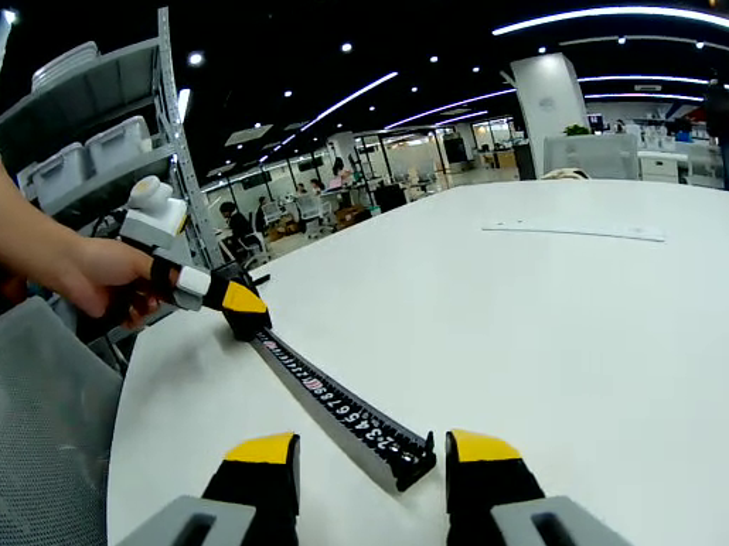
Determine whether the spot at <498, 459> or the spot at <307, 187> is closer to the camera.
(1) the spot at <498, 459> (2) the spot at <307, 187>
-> 1
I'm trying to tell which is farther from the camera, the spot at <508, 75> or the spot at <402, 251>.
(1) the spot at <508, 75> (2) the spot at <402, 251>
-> 1
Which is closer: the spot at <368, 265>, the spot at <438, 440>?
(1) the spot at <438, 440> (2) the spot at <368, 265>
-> 1
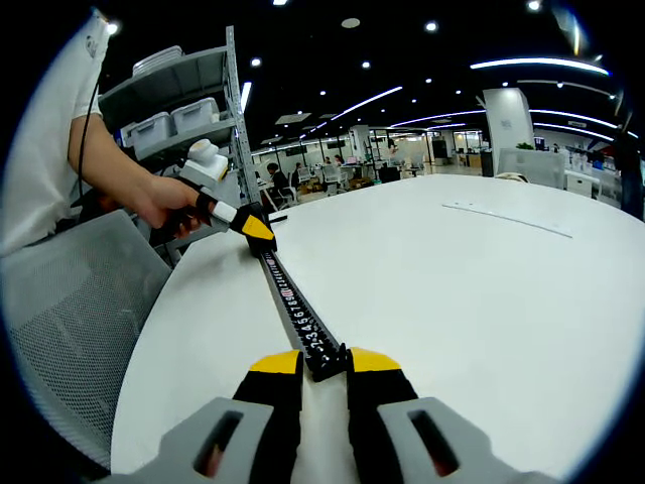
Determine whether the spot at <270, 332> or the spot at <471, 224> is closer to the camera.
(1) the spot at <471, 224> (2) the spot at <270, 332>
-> 2
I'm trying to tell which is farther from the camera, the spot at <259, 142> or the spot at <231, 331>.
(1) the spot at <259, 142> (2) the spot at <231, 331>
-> 1
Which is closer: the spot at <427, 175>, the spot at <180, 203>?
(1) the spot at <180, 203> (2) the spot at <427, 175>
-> 1
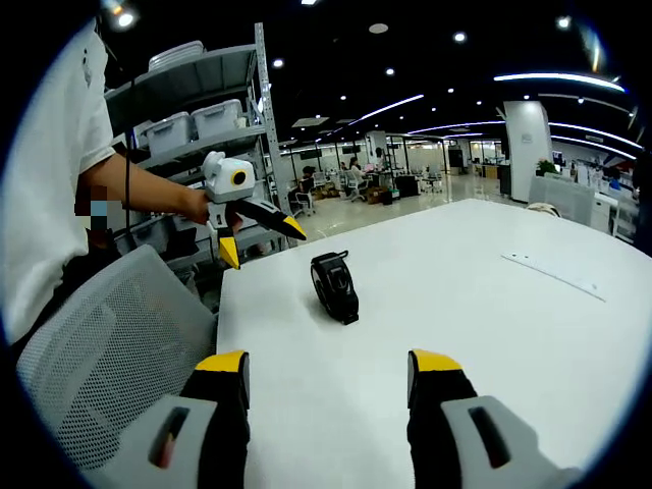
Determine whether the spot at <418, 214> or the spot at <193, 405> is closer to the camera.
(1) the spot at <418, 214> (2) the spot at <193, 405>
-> 2
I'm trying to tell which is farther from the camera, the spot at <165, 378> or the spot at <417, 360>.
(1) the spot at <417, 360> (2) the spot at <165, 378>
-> 2
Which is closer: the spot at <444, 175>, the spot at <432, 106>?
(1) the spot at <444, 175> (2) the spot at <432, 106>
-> 2
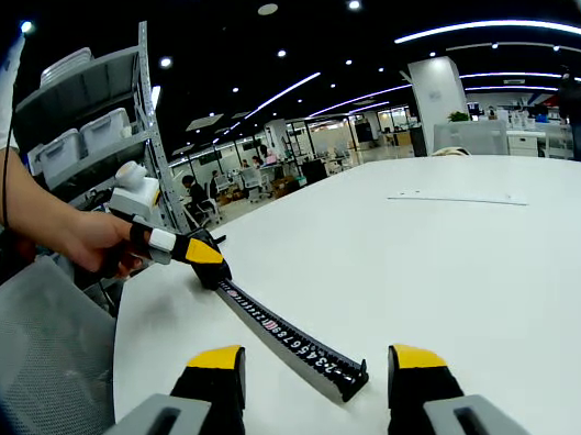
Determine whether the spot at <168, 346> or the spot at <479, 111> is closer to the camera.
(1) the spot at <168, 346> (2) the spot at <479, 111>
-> 1
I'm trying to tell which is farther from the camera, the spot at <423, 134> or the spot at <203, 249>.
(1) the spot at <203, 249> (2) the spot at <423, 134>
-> 2
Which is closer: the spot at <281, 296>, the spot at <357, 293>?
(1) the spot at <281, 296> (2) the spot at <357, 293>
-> 2
